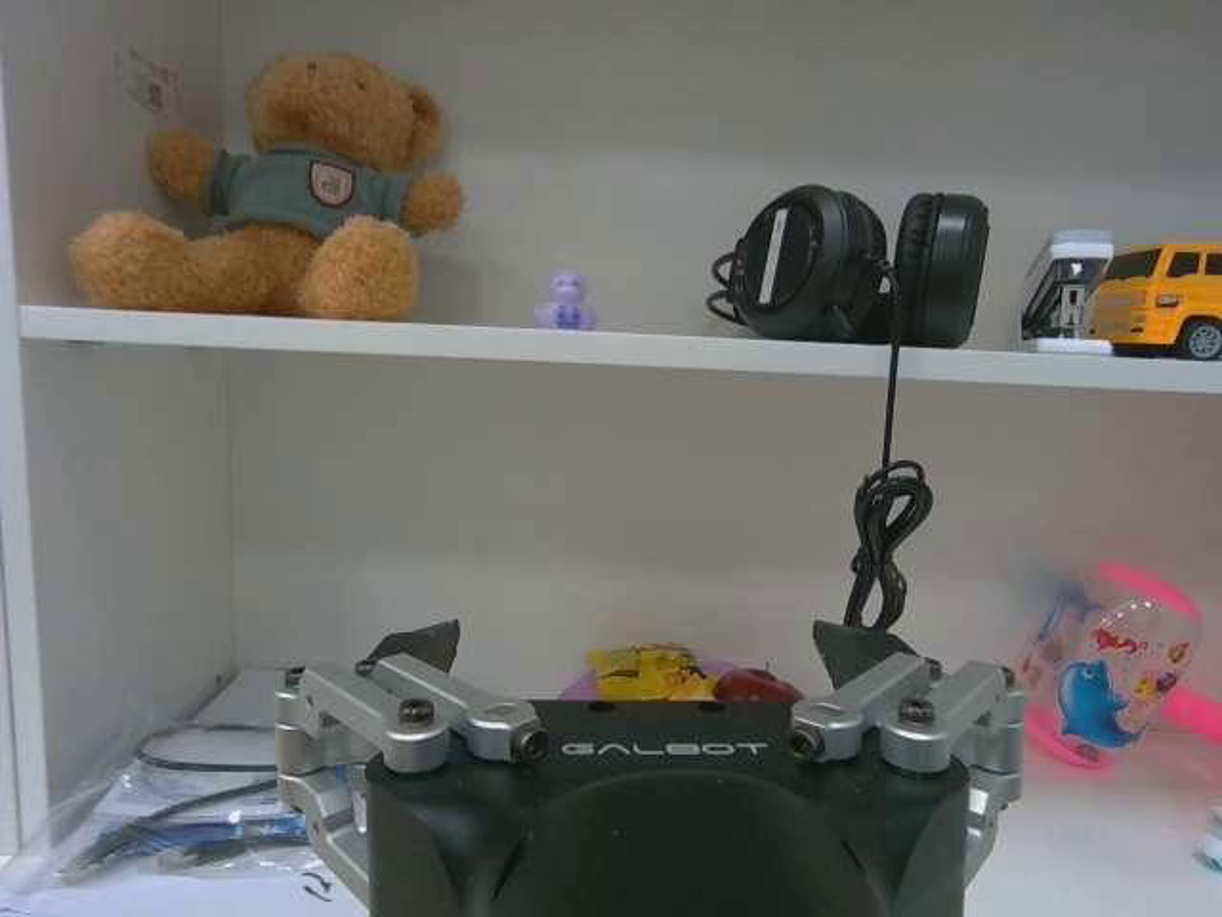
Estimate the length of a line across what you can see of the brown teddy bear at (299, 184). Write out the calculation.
Physical span ≈ 22.3 cm
Endpoints: (152, 178), (461, 191)
Apparent span = √((461 − 152)² + (191 − 178)²) = 309 px
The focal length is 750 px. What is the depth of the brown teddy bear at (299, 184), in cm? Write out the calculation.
Distance = focal length × physical span / apparent span = 750 × 22.3 / 309 = 54.1 cm
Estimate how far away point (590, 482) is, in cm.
67.2
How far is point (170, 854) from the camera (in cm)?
44.5
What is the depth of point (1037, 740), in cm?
65.0
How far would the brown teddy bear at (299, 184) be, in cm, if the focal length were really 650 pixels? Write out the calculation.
Distance = focal length × physical span / apparent span = 650 × 22.3 / 309 = 46.9 cm
